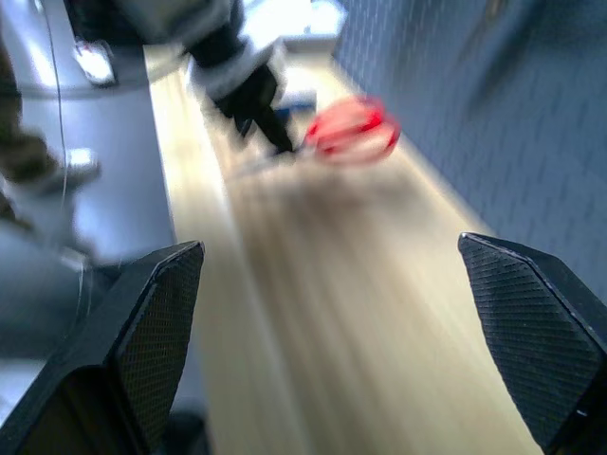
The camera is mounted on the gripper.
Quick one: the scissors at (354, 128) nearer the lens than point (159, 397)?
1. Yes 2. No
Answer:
2. No
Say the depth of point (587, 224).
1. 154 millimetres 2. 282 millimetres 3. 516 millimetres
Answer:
2. 282 millimetres
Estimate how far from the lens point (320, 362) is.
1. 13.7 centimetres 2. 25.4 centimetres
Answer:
2. 25.4 centimetres
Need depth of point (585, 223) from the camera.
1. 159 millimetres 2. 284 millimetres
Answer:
2. 284 millimetres
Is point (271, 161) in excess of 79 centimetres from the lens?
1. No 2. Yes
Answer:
1. No
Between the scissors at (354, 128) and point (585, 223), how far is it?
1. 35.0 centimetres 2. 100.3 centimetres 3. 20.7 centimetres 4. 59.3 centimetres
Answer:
3. 20.7 centimetres
